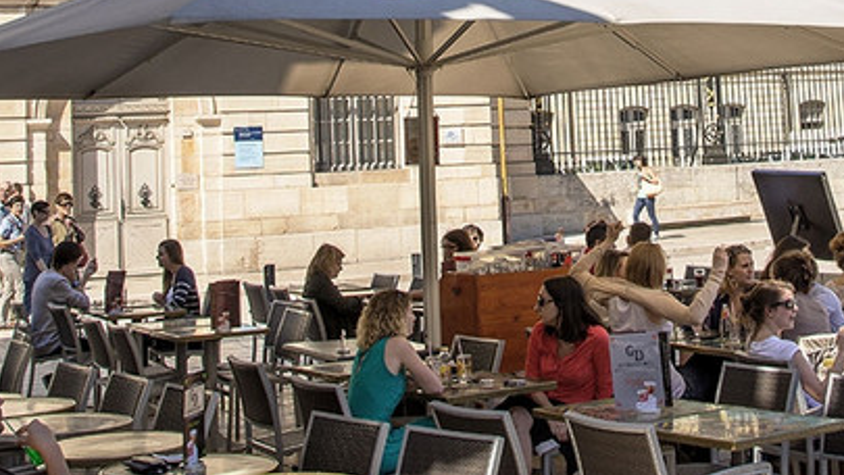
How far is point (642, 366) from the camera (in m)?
5.789
